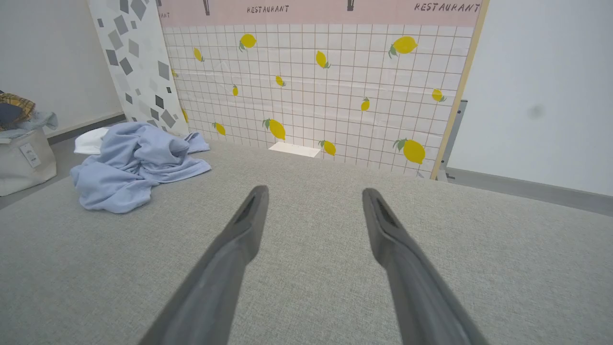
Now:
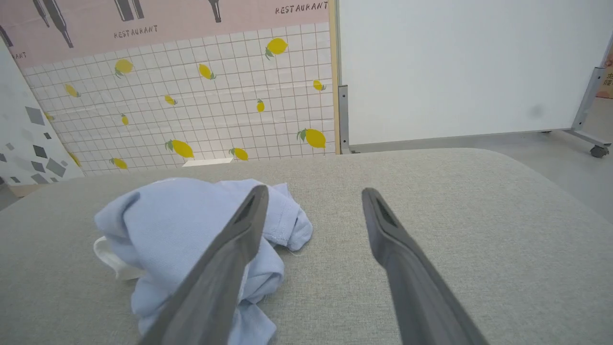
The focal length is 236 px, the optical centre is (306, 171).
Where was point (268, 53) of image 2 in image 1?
[392, 51]
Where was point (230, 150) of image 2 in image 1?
[320, 142]
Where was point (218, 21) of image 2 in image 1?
[350, 9]
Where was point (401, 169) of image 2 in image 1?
[560, 232]
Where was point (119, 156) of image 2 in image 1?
[220, 122]
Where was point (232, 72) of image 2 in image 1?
[348, 65]
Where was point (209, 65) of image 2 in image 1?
[326, 53]
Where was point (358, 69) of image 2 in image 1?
[488, 86]
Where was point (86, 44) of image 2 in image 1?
[221, 15]
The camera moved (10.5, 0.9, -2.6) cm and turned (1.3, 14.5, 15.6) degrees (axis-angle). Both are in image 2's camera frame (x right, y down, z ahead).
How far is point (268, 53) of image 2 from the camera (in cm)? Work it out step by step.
Same point in image 1: (392, 51)
Lens distortion: small
Without the rotation = (392, 51) rotated by (-1.3, -14.5, -15.6) degrees = (297, 52)
Shift in x = 297 - 268 = 29 px
Pixels from centre = 297 - 306 = -9 px
Depth = (focal length * move right - pixels from centre * move ahead) / shift = (236 * 10.5 - (-9) * (-2.6)) / 29 = (2478 - 23.4) / 29 = 2454.6 / 29 = 84.6 cm
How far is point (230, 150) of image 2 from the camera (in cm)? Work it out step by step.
Same point in image 1: (320, 142)
Lens distortion: small
Without the rotation = (320, 142) rotated by (-1.3, -14.5, -15.6) degrees = (253, 152)
Shift in x = 253 - 230 = 23 px
Pixels from centre = 253 - 306 = -53 px
Depth = (focal length * move right - pixels from centre * move ahead) / shift = (236 * 10.5 - (-53) * (-2.6)) / 23 = (2478 - 137.8) / 23 = 2340.2 / 23 = 101.7 cm
